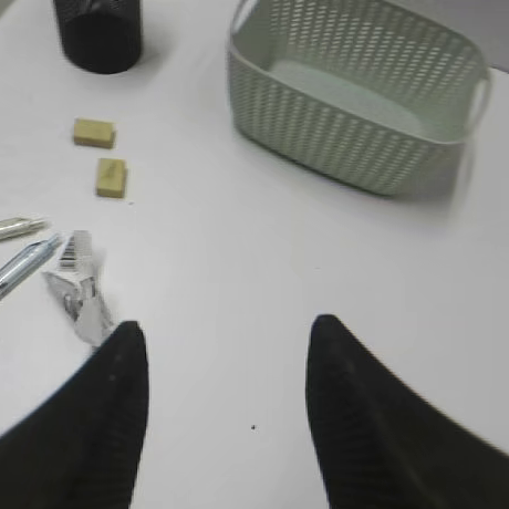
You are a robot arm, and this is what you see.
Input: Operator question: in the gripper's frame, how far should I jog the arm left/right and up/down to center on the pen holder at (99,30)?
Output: Go 10.5 centimetres to the left and 4.7 centimetres up.
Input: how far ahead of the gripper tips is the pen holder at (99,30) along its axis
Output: The pen holder at (99,30): 40.8 centimetres.
